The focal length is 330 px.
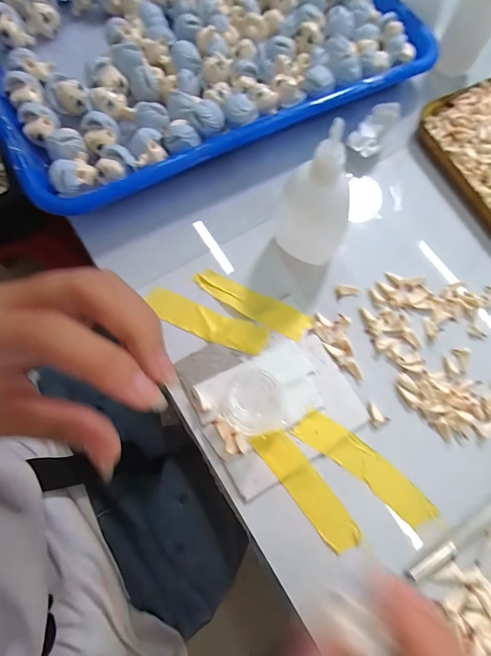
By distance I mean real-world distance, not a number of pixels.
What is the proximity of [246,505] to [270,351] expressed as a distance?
91mm

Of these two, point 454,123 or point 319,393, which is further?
point 454,123

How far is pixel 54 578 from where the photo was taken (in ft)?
0.836

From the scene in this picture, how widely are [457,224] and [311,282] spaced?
126 millimetres

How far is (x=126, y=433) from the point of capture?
321 millimetres

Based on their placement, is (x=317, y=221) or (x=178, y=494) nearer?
(x=317, y=221)

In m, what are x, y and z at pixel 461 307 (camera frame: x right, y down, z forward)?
(0.151, -0.013, 0.213)

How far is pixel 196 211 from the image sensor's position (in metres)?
0.248

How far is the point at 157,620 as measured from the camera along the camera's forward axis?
11.40 inches

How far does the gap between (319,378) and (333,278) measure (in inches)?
2.86

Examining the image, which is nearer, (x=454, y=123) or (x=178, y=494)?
(x=454, y=123)

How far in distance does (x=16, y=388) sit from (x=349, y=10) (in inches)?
14.00

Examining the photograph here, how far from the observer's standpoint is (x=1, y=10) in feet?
0.915

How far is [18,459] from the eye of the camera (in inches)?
10.77

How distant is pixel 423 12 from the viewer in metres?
0.271

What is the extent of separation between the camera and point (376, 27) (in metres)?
0.268

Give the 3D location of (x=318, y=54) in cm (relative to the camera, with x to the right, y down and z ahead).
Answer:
(5.9, -20.8, 25.5)

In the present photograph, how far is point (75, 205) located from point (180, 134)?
8.3cm

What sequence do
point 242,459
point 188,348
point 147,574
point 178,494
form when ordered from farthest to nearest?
point 178,494 → point 147,574 → point 188,348 → point 242,459

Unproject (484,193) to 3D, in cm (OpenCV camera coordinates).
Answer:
(18.6, -10.1, 23.8)

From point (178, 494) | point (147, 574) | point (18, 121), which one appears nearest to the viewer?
point (18, 121)

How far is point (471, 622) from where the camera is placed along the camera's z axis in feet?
0.511

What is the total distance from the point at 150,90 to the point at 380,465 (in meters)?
0.301
